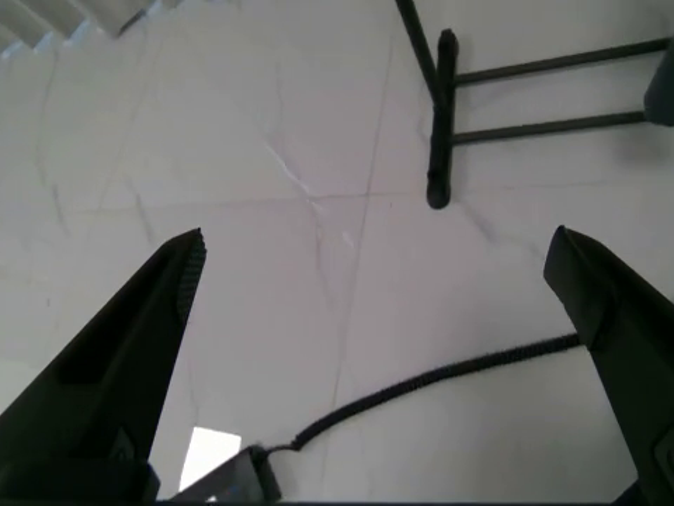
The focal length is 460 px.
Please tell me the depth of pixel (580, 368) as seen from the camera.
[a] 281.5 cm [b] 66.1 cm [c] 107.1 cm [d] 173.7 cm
b
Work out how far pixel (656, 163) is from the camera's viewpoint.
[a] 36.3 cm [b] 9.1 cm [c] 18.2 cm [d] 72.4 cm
d
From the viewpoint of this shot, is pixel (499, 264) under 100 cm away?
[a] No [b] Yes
b
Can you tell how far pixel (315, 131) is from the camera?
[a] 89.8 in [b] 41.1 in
b
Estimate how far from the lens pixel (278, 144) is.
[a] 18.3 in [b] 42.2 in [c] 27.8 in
b
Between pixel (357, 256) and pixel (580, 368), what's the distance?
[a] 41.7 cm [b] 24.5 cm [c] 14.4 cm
a
